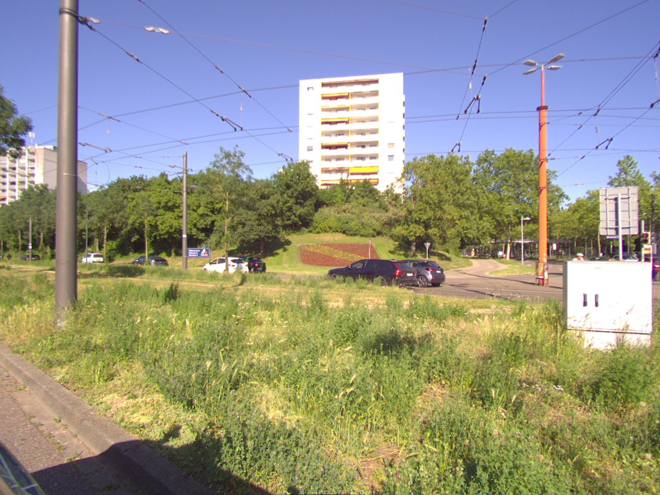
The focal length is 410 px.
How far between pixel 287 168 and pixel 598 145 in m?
42.2

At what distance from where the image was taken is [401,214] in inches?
1937

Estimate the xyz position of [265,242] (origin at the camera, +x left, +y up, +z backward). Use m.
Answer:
(8.49, 0.66, -53.55)

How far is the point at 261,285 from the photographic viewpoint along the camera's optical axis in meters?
19.2

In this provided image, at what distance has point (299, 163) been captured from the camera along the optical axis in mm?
52845

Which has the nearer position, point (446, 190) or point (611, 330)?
point (611, 330)

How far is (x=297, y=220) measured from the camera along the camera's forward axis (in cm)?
5435

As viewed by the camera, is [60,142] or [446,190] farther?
[446,190]

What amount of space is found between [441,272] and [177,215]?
4084cm

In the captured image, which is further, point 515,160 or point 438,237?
point 515,160

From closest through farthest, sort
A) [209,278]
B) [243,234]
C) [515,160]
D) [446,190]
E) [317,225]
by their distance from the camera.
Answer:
[209,278]
[243,234]
[446,190]
[317,225]
[515,160]

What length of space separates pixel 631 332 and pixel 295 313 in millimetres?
6424

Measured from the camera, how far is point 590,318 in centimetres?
658

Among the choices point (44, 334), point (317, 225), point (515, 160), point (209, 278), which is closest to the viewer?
point (44, 334)

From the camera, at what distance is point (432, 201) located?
44.1 meters

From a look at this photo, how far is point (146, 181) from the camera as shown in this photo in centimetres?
6484

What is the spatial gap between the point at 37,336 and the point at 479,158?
78.7 meters

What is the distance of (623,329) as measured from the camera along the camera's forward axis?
648cm

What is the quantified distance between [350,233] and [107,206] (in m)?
28.1

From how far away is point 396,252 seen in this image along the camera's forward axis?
162 feet

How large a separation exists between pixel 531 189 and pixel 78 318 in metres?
81.1

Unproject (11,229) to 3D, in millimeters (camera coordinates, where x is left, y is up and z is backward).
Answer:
(44105, 2405, -56129)

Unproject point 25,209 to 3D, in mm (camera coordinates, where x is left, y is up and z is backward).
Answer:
(37436, 4504, -49942)
